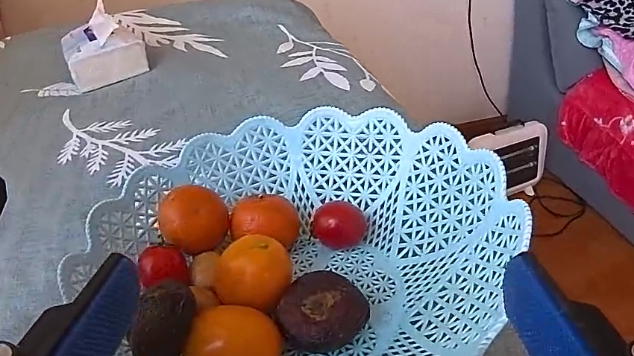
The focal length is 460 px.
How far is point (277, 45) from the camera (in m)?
0.571
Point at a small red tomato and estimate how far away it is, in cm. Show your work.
Position in the image: (336, 226)
Opposite edges: (311, 224), (366, 224)
Size in pixels = 366 − 311 = 55 px
True size ≈ 3.0 cm
Depth = focal length × true size ÷ size in pixels = 460 × 3.0 ÷ 55 = 25.1 cm
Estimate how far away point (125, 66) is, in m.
0.503
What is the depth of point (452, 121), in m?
1.768
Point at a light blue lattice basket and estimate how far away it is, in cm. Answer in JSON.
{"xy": [444, 232], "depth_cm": 22.9}
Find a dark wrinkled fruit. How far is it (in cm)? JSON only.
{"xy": [324, 310], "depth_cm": 18.9}
